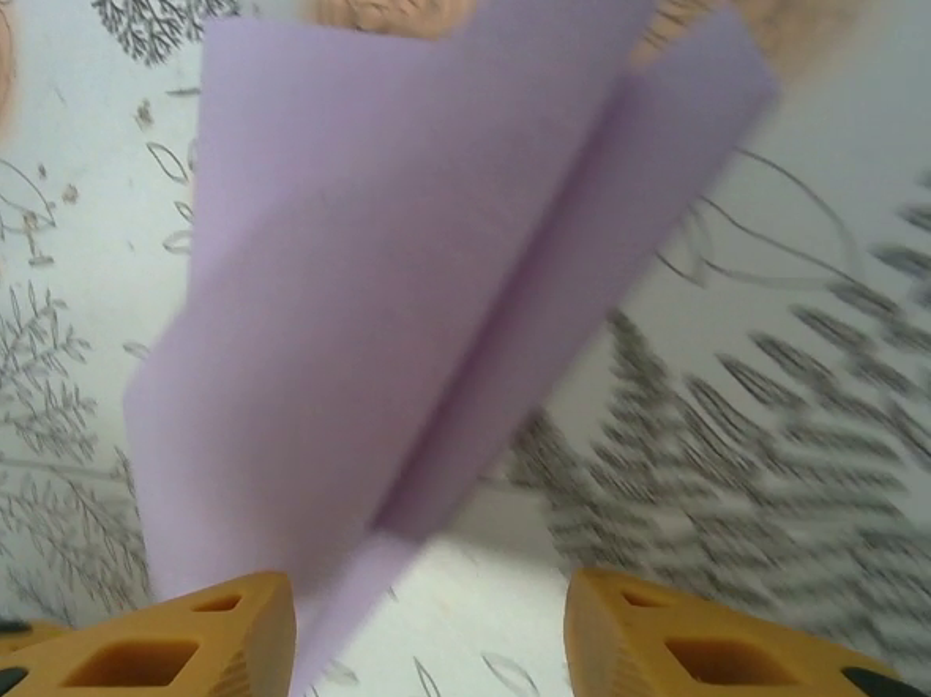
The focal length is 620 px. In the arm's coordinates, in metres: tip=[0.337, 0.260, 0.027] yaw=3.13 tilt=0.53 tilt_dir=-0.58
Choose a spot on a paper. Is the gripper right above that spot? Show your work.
Paper: at (381, 284)
Going straight down, the gripper lands at: (463, 568)
Offset right in the picture ≈ -0.012 m
Offset up in the picture ≈ 0.047 m
Picture right, in the arm's axes = (cos(yaw), sin(yaw)) = (cos(3.13), sin(3.13)) = (-1.000, 0.012)
Picture up, in the arm's axes = (-sin(yaw), cos(yaw)) = (-0.012, -1.000)
Move = offset right · picture right + offset up · picture up = -0.012 · (-1.000, 0.012) + 0.047 · (-0.012, -1.000) = (0.011, -0.047) m
New position = tip + move = (0.337, 0.260) + (0.011, -0.047) = (0.348, 0.213) m
Length of the move = √(0.011² + (-0.047)²) = 0.048 m
Lined up (within 0.02 m)? 0.048 ≥ 0.02, so no
